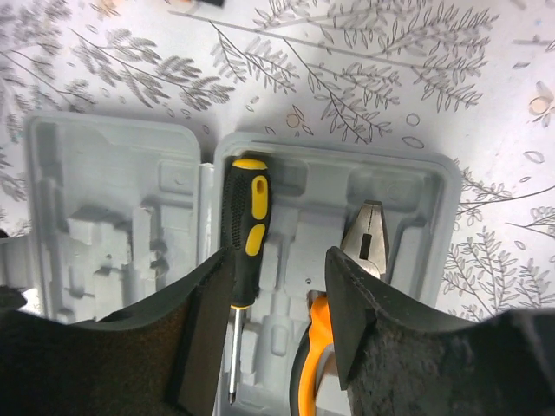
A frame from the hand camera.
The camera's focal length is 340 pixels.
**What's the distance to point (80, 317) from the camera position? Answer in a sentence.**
The distance from the camera to point (80, 317) is 9.8 inches.

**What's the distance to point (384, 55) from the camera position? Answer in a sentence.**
The distance from the camera to point (384, 55) is 6.6 inches.

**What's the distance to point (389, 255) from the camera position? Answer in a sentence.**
The distance from the camera to point (389, 255) is 7.0 inches.

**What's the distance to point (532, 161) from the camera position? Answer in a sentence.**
The distance from the camera to point (532, 161) is 6.3 inches.

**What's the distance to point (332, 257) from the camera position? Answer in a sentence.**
The distance from the camera to point (332, 257) is 5.1 inches.

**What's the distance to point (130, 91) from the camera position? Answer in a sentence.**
The distance from the camera to point (130, 91) is 8.1 inches.

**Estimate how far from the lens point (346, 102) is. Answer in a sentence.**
From the lens, point (346, 102) is about 6.9 inches away.

